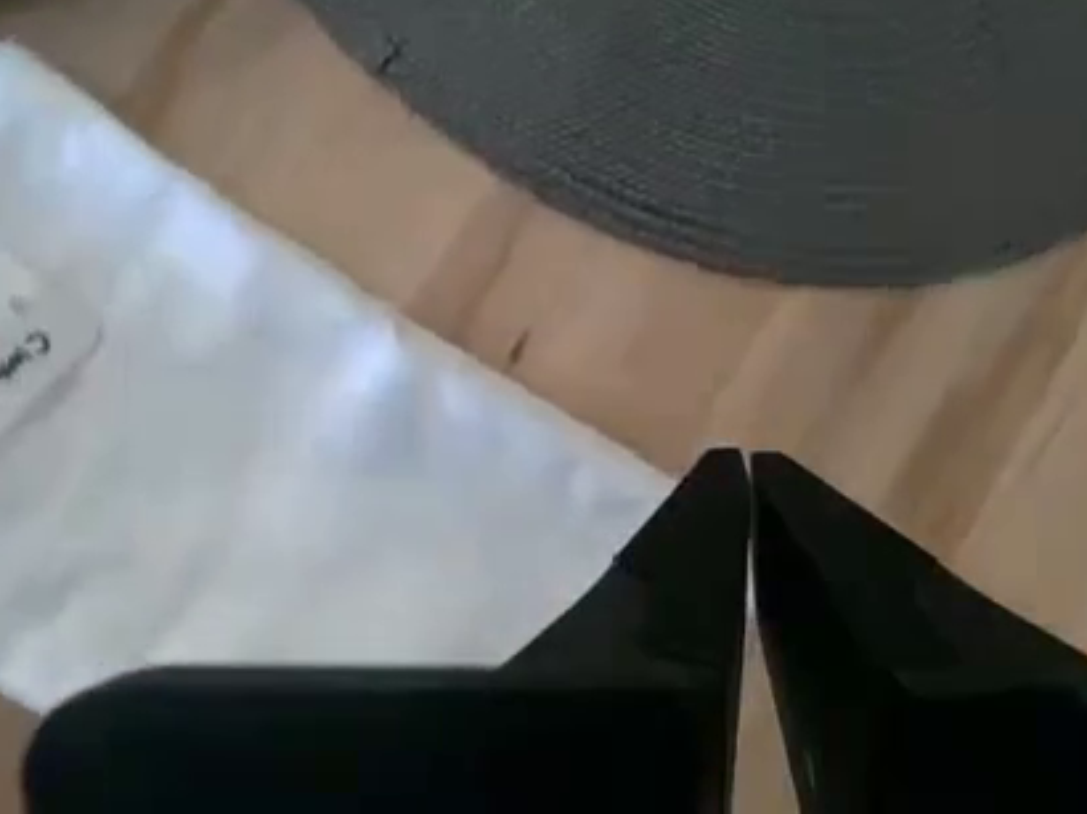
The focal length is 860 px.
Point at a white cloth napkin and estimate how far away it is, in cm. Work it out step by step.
Pixel: (263, 486)
Edge pixels: (19, 698), (310, 258)
Apparent size = sqrt((310 - 19)^2 + (698 - 258)^2) = 528 px
Actual size: about 12.8 cm
Distance = focal length * actual size / apparent size = 860 * 12.8 / 528 = 20.8 cm
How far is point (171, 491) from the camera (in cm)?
21.5
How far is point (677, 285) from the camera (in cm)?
25.1
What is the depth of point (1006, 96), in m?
0.274
